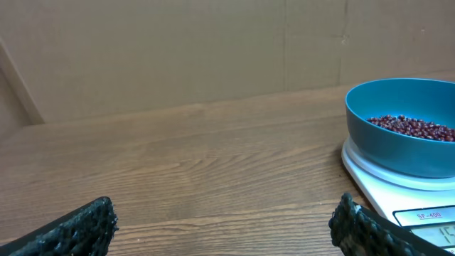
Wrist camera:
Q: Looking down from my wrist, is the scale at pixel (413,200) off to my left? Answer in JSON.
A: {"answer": false}
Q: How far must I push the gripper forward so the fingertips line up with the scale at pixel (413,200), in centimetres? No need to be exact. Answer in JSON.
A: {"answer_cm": 12}
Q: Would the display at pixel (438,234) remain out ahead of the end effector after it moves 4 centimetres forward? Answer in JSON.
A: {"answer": true}
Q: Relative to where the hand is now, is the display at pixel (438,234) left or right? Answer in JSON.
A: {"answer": "right"}
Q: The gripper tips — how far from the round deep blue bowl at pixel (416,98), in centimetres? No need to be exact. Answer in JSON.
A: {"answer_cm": 38}
